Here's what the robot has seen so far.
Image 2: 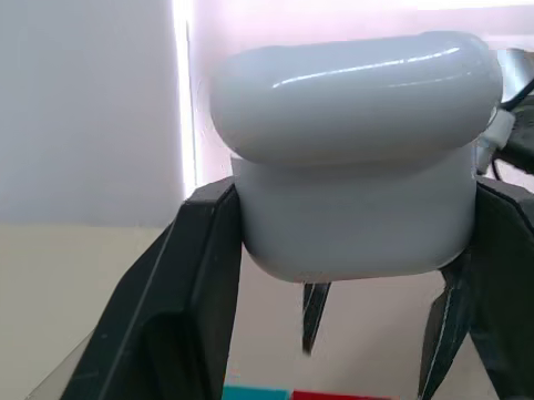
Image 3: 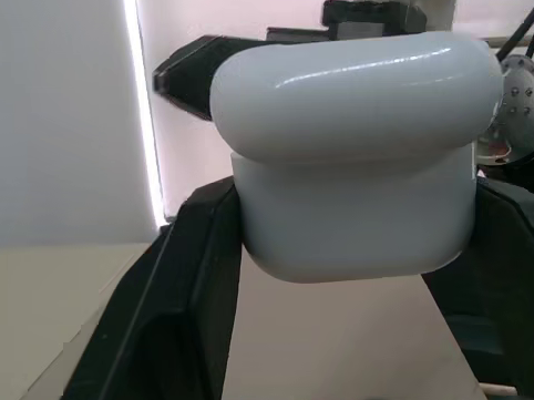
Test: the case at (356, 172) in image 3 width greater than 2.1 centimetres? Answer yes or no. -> Yes.
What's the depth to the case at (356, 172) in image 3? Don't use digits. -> Nine centimetres.
